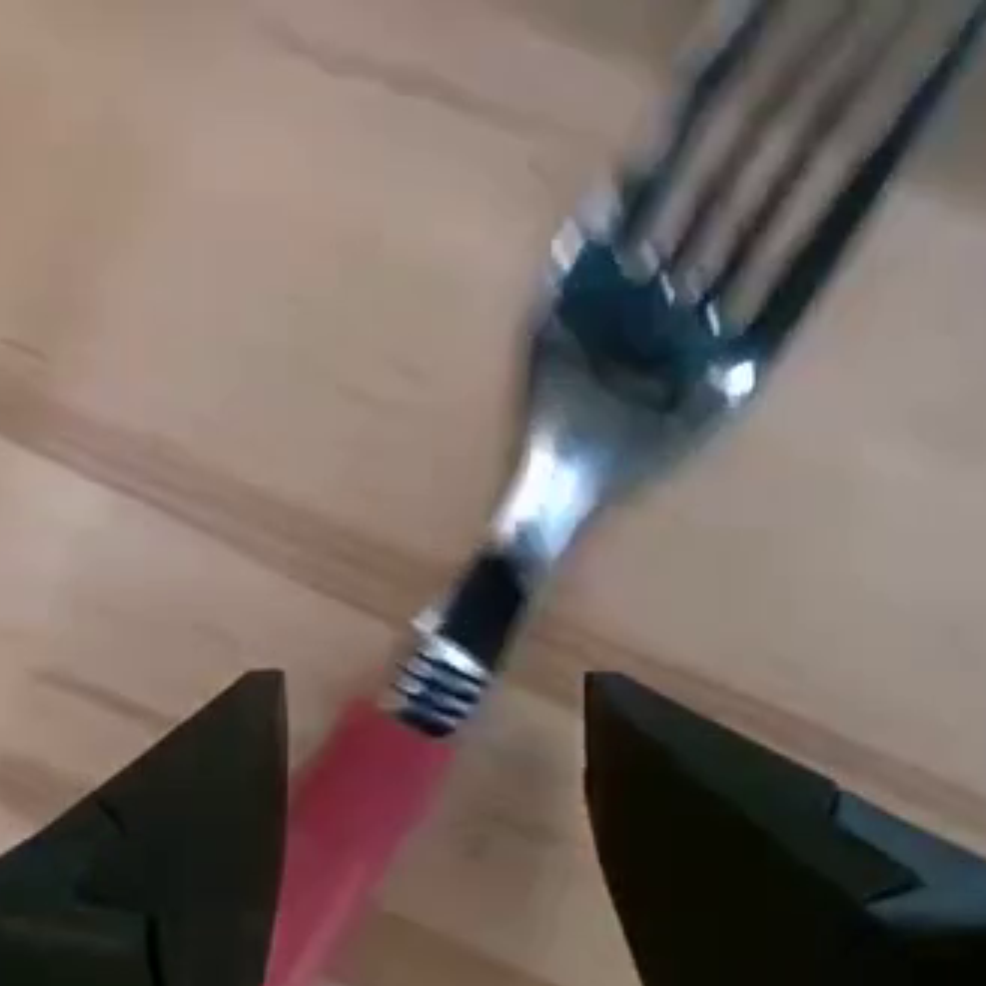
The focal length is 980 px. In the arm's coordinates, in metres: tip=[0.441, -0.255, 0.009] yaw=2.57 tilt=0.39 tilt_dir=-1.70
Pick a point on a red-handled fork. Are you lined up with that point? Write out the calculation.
Red-handled fork: pixel (367, 804)
Spot straight below the gripper: (451, 695)
Offset right in the picture: about -0.010 m
Offset up in the picture: about -0.012 m
Picture right, in the arm's axes = (cos(yaw), sin(yaw)) = (cos(2.57), sin(2.57)) = (-0.841, 0.541)
Picture up, in the arm's axes = (-sin(yaw), cos(yaw)) = (-0.541, -0.841)
Move = offset right * picture right + offset up * picture up = -0.010 * (-0.841, 0.541) + (-0.012) * (-0.541, -0.841) = (0.015, 0.005) m
Goal = tip + move = (0.441, -0.255) + (0.015, 0.005) = (0.456, -0.250) m
Length of the move = sqrt(0.015^2 + 0.005^2) = 0.016 m
Lined up (within 0.02 m)? 0.016 < 0.02, so yes
